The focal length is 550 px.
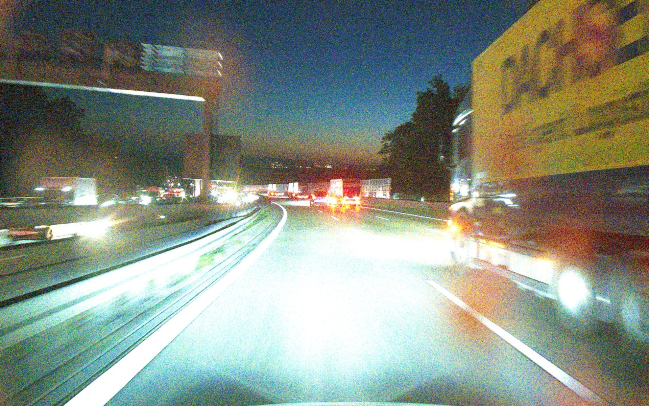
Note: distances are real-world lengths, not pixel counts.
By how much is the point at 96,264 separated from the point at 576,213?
5289 mm

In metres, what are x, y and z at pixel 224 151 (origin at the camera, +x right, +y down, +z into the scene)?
(-4.37, -1.91, 22.59)

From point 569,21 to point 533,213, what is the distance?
243 centimetres

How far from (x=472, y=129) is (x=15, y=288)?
8562 millimetres

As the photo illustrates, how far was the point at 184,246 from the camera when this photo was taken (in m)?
9.42

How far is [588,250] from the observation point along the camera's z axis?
6403 mm

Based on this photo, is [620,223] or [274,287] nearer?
[620,223]

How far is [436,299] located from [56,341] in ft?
17.7

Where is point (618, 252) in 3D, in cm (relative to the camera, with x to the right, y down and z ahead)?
(289, 51, 547)

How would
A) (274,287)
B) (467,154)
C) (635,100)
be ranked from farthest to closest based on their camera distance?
(467,154) > (274,287) > (635,100)

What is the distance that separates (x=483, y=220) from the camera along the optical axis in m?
9.68

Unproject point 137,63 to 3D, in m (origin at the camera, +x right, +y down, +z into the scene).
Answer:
(-7.34, -4.93, 20.77)

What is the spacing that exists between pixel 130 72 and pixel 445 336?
18.2 metres

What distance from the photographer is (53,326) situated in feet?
15.8

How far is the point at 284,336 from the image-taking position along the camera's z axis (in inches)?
242

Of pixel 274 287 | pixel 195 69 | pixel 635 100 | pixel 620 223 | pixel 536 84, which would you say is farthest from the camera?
pixel 195 69

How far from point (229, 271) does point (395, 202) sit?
208 feet

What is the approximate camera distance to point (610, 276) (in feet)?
18.3

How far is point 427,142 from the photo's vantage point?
7332 cm

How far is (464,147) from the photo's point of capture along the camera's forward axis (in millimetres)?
10672

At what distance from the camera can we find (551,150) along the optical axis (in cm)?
689

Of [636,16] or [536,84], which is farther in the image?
[536,84]
